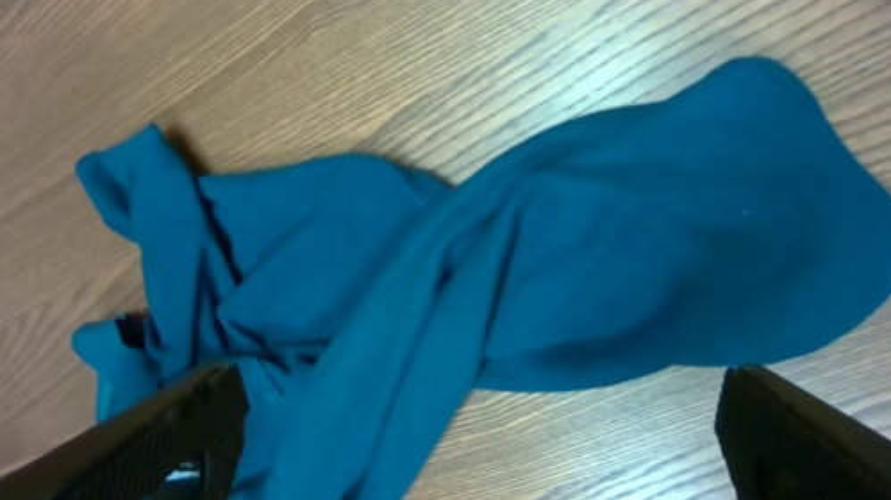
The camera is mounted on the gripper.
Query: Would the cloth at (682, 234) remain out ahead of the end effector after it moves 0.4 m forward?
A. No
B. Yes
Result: A.
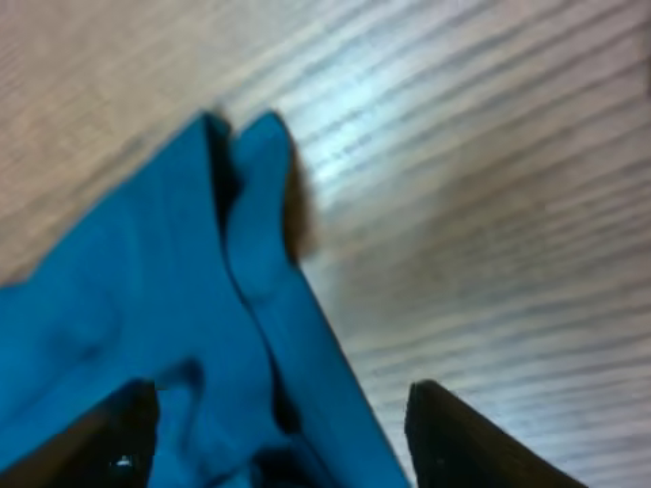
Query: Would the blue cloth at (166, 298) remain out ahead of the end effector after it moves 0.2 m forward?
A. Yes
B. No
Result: B.
